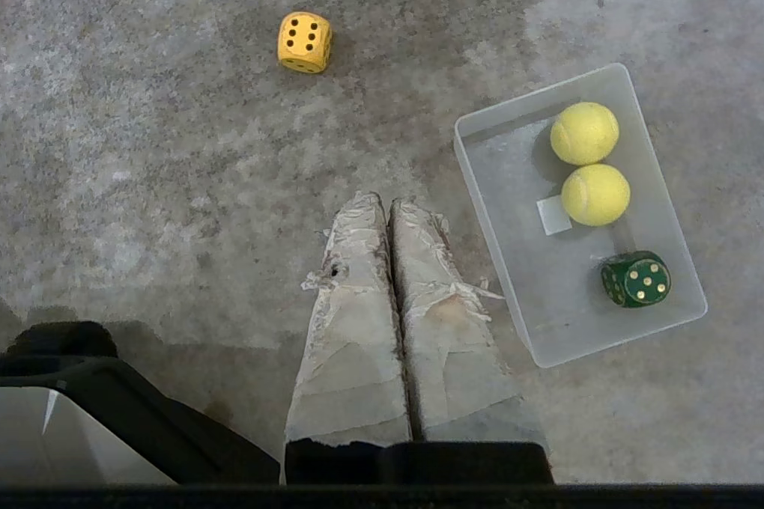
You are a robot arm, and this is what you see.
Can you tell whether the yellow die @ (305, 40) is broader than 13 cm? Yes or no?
No.
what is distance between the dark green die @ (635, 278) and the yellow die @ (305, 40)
42.9 cm.
